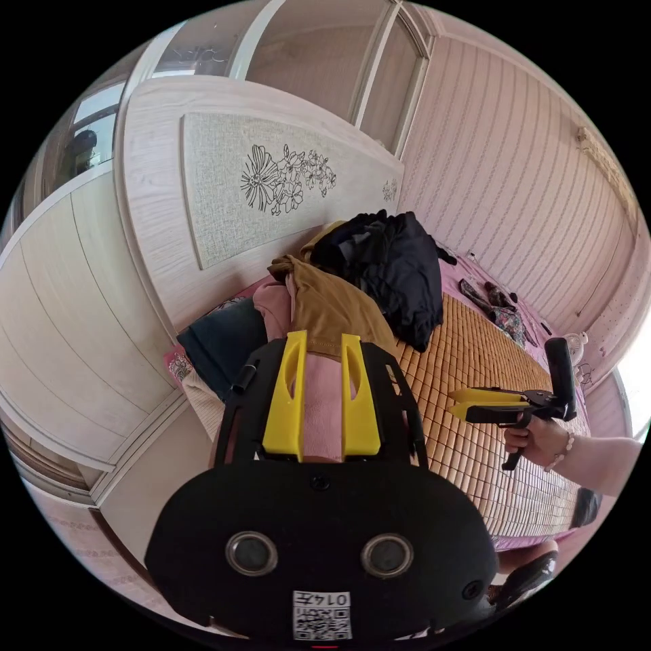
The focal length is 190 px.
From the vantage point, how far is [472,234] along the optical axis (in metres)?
1.432

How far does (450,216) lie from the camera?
4.767 ft
